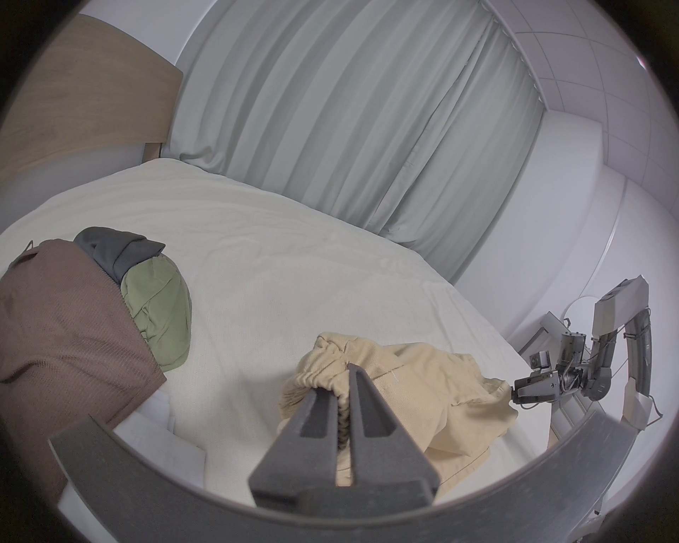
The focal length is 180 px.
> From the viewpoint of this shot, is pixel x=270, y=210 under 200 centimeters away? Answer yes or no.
Yes.
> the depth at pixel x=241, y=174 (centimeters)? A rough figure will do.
About 90 centimeters.
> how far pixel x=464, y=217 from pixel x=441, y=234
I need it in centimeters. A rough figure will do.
About 29 centimeters.
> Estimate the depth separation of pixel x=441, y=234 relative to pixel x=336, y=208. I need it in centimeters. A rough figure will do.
About 35 centimeters.
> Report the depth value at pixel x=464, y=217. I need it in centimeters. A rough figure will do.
About 148 centimeters.
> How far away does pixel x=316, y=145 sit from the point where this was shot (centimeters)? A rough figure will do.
About 92 centimeters.
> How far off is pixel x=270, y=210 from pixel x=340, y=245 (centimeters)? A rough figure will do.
About 31 centimeters.
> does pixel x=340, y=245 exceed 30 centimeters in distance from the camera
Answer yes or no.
Yes.
